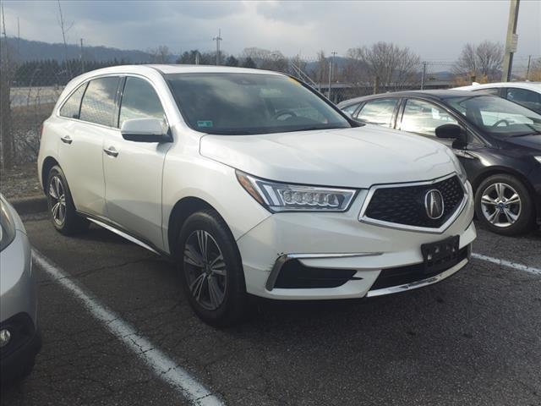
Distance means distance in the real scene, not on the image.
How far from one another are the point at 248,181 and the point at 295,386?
3.72 feet

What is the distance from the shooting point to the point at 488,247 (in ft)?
15.8

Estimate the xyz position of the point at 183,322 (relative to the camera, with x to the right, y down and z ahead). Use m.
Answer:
(-0.58, 0.80, 3.29)

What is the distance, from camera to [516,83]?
26.9 feet

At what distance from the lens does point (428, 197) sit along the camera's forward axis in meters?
2.89

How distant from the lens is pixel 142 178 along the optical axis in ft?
11.9

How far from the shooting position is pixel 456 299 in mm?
3604

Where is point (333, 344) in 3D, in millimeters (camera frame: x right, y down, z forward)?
(384, 864, 3000)

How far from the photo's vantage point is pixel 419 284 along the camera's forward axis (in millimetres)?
2871

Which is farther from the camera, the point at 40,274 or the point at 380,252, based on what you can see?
the point at 40,274

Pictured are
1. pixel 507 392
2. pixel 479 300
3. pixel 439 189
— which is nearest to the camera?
pixel 507 392

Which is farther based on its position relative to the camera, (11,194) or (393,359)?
(11,194)

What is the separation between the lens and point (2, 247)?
222 cm

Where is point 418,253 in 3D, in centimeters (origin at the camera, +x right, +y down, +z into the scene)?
(85, 29, 282)

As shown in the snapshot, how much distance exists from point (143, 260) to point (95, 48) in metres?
6.59

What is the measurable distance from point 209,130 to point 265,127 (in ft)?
1.43

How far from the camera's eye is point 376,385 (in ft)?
8.50

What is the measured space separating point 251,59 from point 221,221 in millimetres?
11659

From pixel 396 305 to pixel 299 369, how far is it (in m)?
1.08

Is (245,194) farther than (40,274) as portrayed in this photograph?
No

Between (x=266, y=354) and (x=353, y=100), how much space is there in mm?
4908

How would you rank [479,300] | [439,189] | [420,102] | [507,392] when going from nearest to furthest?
[507,392] < [439,189] < [479,300] < [420,102]

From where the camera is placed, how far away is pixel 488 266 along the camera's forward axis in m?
4.30
